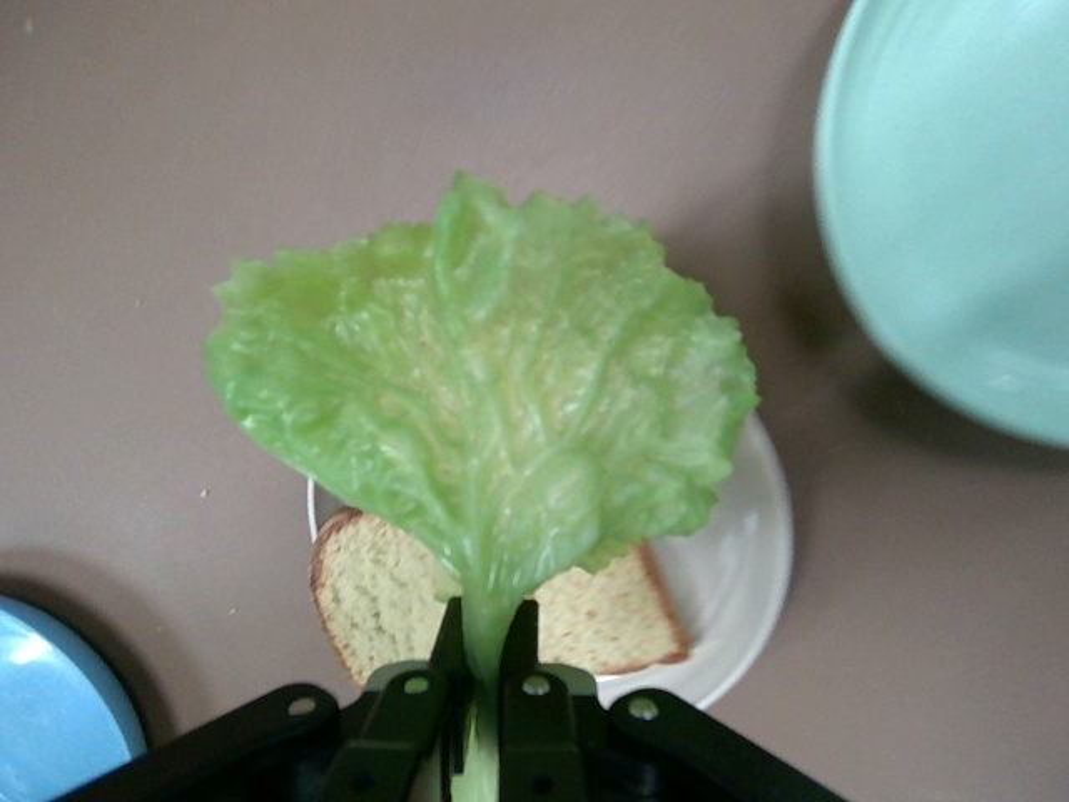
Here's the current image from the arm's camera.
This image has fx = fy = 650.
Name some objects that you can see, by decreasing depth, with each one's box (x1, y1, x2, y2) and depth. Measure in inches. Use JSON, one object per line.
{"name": "blue bowl", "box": [0, 596, 145, 802], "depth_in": 14.9}
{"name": "bread slice", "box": [311, 508, 690, 685], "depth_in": 10.3}
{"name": "white plate", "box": [307, 416, 793, 708], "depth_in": 10.2}
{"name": "blue bowl", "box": [815, 0, 1069, 446], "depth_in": 8.3}

